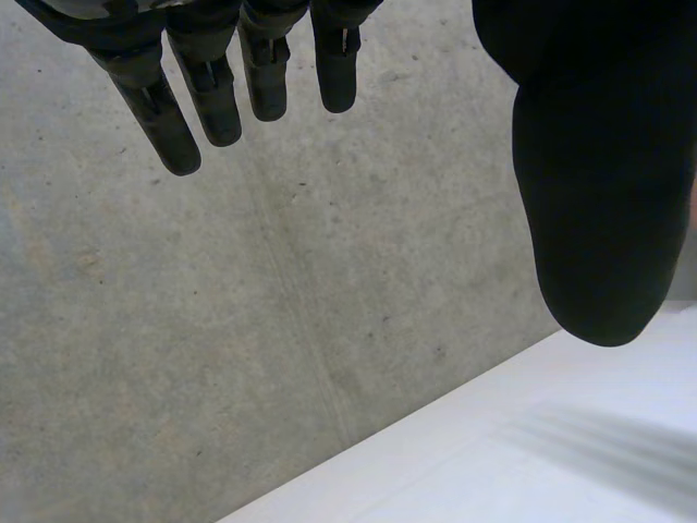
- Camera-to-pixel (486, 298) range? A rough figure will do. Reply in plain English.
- The camera sees pixel (486, 298) at a depth of 81 centimeters.
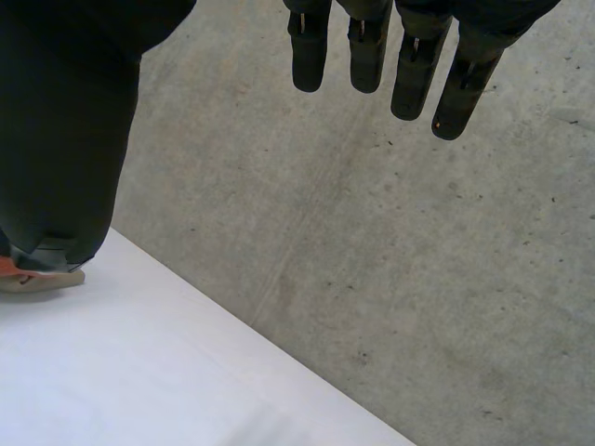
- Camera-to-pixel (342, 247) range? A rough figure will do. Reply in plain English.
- The camera sees pixel (342, 247) at a depth of 66 centimeters.
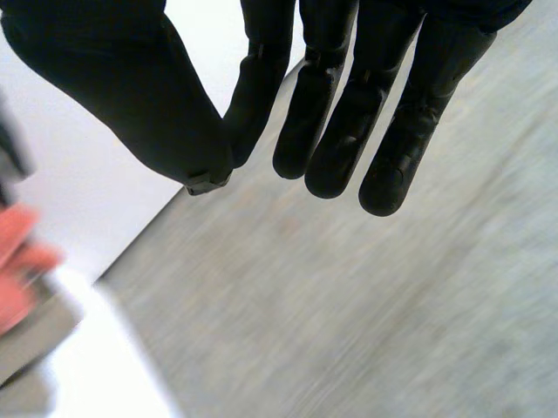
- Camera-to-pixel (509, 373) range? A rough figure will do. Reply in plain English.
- The camera sees pixel (509, 373) at a depth of 48 centimeters.
